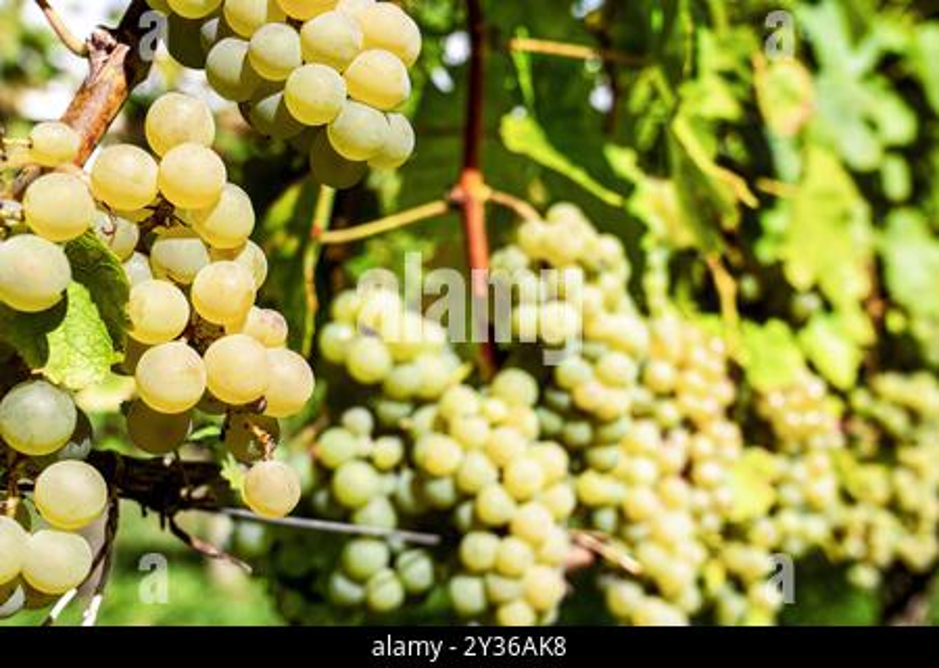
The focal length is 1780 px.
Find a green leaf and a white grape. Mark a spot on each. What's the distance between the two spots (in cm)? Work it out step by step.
Green leaf: at (829, 232), depth ≈ 77.2 cm
White grape: at (69, 495), depth ≈ 39.0 cm
Gap across the image ≈ 25.7 cm
Depth gap = 77.2 - 39.0 = 38.2 cm
Distance = sqrt(gap across the image^2 + depth gap^2) = sqrt(25.7^2 + 38.2^2) = 46.0 cm
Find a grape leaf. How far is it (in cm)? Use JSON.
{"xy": [549, 155], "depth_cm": 66.5}
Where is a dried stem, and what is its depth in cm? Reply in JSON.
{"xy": [384, 224], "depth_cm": 61.1}
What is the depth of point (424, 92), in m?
0.695
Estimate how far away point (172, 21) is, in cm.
41.1
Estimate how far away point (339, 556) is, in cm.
57.0
